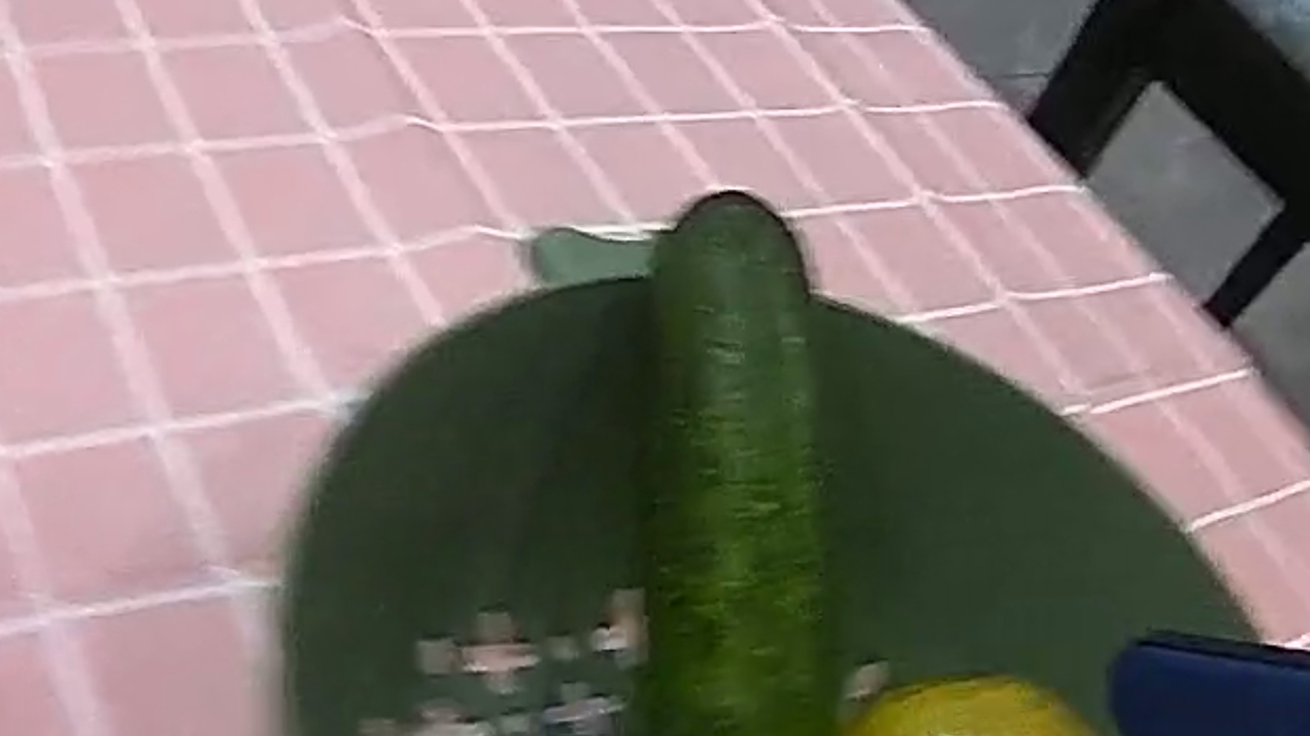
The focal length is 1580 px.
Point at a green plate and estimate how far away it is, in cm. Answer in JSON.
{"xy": [458, 599], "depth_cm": 30.0}
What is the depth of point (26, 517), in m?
0.32
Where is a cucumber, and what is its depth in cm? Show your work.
Pixel: (739, 675)
Edge pixels: (645, 517), (820, 520)
Size in pixels = √((820 - 645)² + (520 - 517)²) = 175 px
True size ≈ 3.0 cm
Depth = focal length × true size / size in pixels = 1580 × 3.0 / 175 = 27.1 cm
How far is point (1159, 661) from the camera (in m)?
0.21
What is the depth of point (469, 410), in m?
0.28
